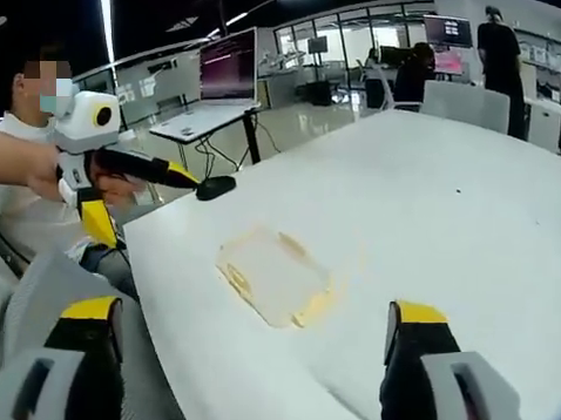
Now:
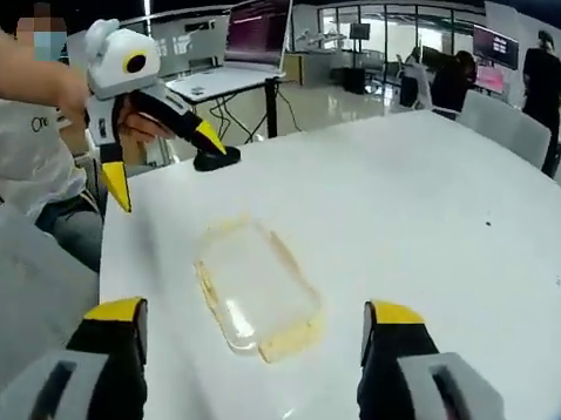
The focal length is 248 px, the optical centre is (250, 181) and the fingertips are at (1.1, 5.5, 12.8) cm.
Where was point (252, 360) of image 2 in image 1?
[288, 329]
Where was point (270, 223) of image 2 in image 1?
[277, 227]
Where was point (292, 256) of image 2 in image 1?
[300, 246]
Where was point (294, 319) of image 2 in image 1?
[313, 292]
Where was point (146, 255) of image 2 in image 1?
[176, 270]
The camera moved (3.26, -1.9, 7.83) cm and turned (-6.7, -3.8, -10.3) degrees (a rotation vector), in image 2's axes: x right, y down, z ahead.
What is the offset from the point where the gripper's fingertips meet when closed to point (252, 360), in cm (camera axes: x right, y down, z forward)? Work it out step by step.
Same point in image 1: (288, 329)
Lens distortion: too large to triangulate
Depth by eye ≈ 18.8 cm
Right of the camera ≈ 0.3 cm
Down from the camera ≈ 16.8 cm
From the fingertips = (right, down, depth) - fingertips = (0.3, 16.8, 18.8) - (1.1, 5.5, 12.8) = (-0.8, 11.3, 6.0) cm
Between the fingers? no
